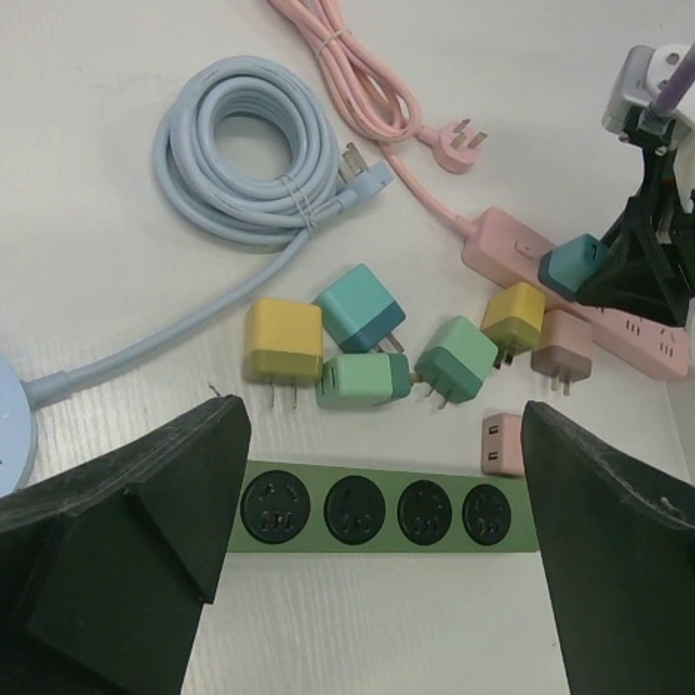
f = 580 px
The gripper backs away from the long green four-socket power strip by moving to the right.
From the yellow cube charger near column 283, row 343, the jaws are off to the right as seen in the photo.
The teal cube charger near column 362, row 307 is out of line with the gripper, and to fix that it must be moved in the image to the right.
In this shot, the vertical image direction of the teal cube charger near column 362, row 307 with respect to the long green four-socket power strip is up.
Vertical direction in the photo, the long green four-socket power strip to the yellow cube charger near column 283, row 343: up.
